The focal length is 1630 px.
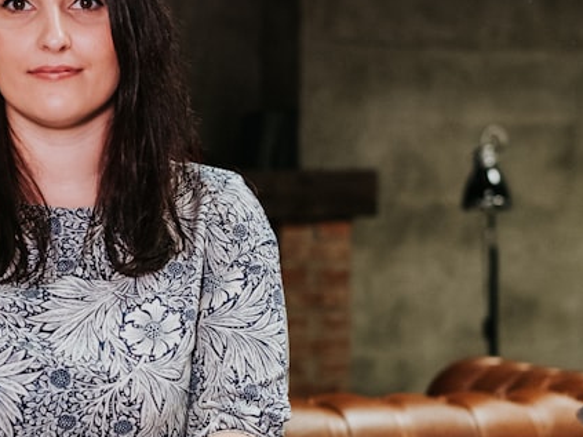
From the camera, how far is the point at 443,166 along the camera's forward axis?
7102 mm

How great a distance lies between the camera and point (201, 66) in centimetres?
689

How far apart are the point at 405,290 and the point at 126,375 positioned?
5276 millimetres

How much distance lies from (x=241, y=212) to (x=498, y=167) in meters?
4.85

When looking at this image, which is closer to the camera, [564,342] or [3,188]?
[3,188]

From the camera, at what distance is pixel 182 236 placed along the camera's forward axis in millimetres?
1906

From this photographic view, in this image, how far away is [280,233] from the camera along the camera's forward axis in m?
6.55

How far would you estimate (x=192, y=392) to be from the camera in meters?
1.89

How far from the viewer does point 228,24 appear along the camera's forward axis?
22.8 ft

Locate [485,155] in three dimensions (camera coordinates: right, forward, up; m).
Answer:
(0.76, 6.53, 0.25)

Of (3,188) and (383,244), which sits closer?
(3,188)

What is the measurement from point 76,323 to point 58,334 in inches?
1.0

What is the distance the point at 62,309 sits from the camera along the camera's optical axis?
1.82 meters

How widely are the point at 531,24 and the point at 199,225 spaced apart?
18.3ft

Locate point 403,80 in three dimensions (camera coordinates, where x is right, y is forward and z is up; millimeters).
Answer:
(470, 7023, 583)

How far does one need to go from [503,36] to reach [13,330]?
5680 millimetres

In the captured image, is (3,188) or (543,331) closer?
(3,188)

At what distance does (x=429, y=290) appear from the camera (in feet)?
23.2

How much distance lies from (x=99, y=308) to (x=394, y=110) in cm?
525

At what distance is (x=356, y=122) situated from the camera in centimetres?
690

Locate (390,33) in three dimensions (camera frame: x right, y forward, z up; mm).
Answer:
(416, 7000, 779)
